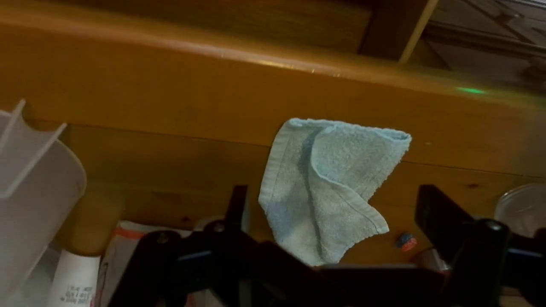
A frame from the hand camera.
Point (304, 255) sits 40.0cm from the camera.
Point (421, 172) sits 33.3cm from the camera.
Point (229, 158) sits 30.5cm from the camera.
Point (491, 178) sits 34.6cm from the camera.
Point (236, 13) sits 43.5cm from the camera.
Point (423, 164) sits 32.6cm from the camera.
